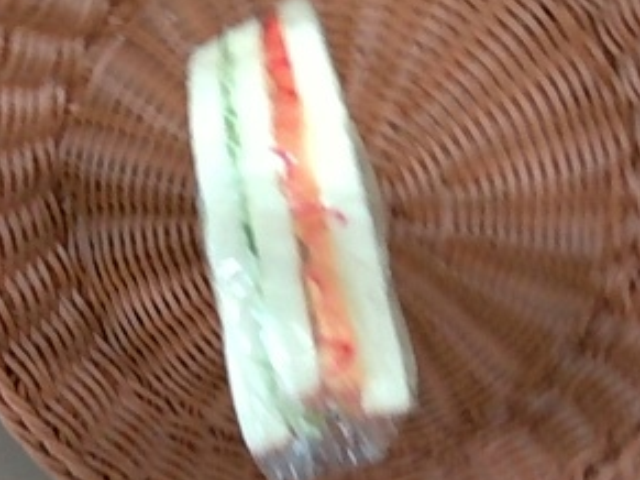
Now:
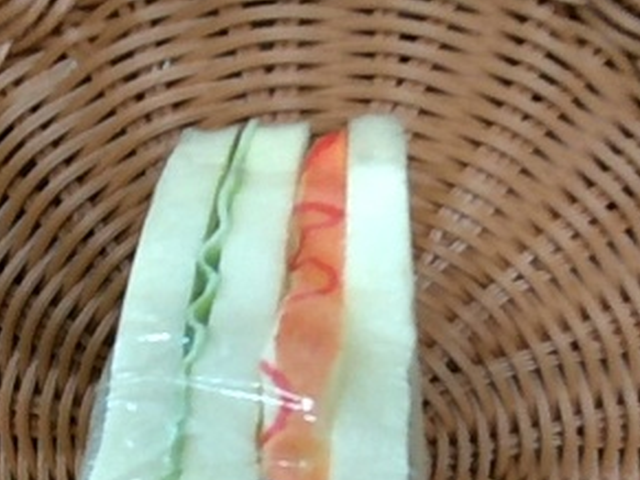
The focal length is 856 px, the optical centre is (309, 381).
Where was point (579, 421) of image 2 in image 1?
[484, 133]
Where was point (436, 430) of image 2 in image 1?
[399, 169]
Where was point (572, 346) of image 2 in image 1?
[461, 89]
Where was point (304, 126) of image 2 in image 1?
[255, 19]
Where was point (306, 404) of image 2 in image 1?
[297, 159]
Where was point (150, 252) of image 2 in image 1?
[197, 121]
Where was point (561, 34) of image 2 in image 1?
out of view
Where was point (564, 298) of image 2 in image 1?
[444, 61]
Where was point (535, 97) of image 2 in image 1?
out of view
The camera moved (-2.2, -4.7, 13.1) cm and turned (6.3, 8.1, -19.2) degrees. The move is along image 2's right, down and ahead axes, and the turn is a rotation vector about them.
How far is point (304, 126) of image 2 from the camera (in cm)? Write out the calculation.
Same point in image 1: (255, 19)
Lens distortion: small
Corrected for the turn = (255, 19) rotated by (-6.3, -8.1, 19.2) degrees = (243, 104)
Shift in x = 243 - 304 = -61 px
Pixels from centre = 243 - 309 = -66 px
Depth = (focal length * move right - pixels from centre * move ahead) / shift = (856 * (-2.2) - (-66) * 13.1) / (-61) = (-1883.2 - (-864.6)) / (-61) = -1018.6 / (-61) = 16.7 cm
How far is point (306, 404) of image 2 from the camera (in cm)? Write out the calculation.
Same point in image 1: (297, 159)
Lens distortion: small
Corrected for the turn = (297, 159) rotated by (-6.3, -8.1, 19.2) degrees = (236, 243)
Shift in y = 243 - 404 = -161 px
Pixels from centre = 243 - 381 = -138 px
Depth = (focal length * move down - pixels from centre * move ahead) / shift = (856 * (-4.7) - (-138) * 13.1) / (-161) = (-4023.2 - (-1807.8)) / (-161) = -2215.4 / (-161) = 13.8 cm
